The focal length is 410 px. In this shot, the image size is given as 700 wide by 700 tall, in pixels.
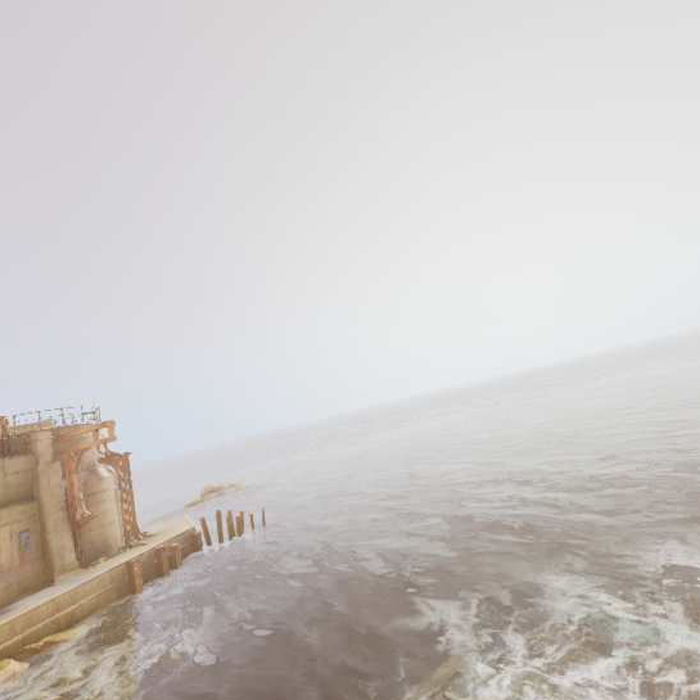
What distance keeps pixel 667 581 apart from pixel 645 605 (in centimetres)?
198

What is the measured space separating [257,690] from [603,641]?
9.07 m

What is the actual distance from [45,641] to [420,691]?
50.5 ft

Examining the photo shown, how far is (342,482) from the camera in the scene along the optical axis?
4242cm

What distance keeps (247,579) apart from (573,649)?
640 inches

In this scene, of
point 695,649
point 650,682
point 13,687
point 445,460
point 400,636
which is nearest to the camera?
point 650,682

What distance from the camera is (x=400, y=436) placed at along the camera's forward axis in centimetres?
7668

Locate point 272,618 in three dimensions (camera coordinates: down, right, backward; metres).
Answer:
(10.08, -2.83, -16.24)

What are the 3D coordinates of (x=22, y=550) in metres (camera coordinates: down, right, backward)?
(8.76, -14.29, -19.31)

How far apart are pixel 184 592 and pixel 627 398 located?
52.5 m

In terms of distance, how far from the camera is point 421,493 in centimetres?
2932

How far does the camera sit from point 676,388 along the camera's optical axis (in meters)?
49.0

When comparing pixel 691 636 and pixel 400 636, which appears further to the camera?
pixel 400 636

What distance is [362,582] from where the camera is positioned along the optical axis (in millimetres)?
17271

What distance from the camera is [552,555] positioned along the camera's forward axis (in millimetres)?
15185

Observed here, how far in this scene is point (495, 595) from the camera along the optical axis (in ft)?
44.6

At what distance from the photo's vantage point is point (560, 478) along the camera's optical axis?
2440 cm

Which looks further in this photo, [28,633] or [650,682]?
[28,633]

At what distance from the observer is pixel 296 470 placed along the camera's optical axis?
62.7 m

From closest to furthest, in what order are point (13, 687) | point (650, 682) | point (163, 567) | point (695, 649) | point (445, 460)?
point (650, 682) < point (695, 649) < point (13, 687) < point (163, 567) < point (445, 460)

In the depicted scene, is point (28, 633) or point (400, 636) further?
point (28, 633)

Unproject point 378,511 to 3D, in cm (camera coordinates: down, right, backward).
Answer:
(1059, 196, -2755)

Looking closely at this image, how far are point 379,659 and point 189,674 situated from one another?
5.85 metres
